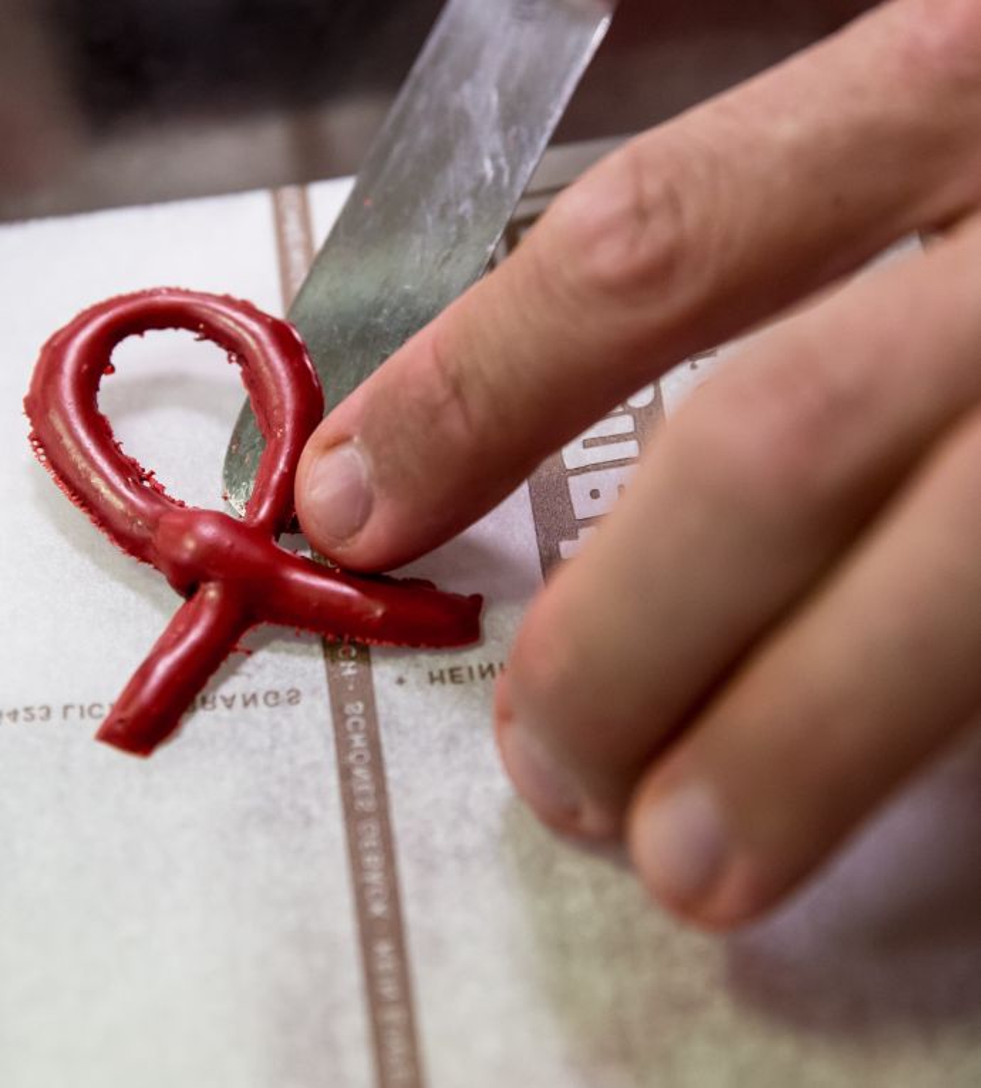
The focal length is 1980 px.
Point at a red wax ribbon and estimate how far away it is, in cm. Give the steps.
Location: (199, 536)
Edges: (88, 310), (289, 626)
Size in pixels = √((289 - 88)² + (626 - 310)²) = 375 px
Real size ≈ 4.4 cm
Distance = focal length · real size / size in pixels = 1980 · 4.4 / 375 = 23.2 cm
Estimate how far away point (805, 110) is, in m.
0.218
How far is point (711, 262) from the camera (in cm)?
21.2
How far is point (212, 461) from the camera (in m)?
0.252
